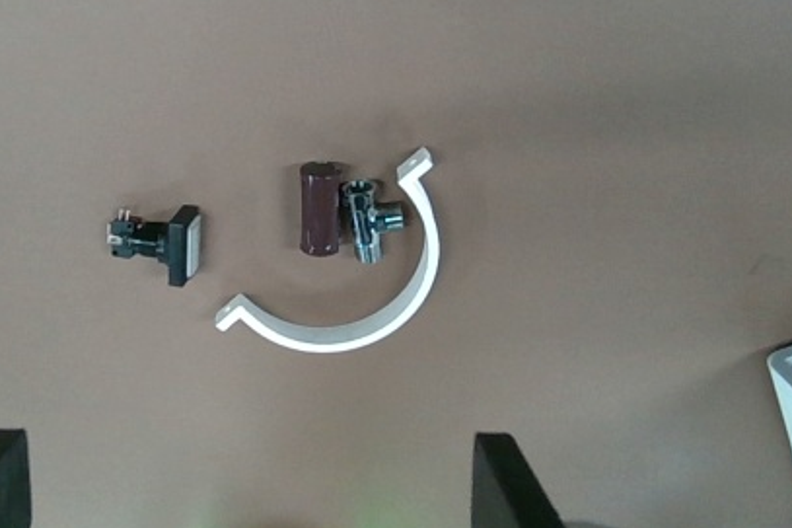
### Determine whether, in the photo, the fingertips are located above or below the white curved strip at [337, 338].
below

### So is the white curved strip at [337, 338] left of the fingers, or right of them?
right

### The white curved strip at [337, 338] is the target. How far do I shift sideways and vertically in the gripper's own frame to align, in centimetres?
3.9 centimetres to the right and 8.4 centimetres down

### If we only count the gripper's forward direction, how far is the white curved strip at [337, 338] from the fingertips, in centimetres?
39.6 centimetres

